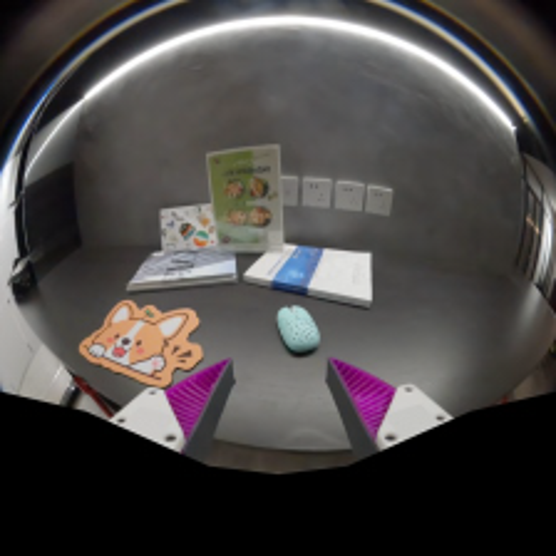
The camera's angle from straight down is 60 degrees.
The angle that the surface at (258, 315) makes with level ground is 0 degrees.
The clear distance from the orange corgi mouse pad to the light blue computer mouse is 5.2 inches.
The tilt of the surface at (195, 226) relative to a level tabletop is 74 degrees.
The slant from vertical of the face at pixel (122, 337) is 88 degrees.
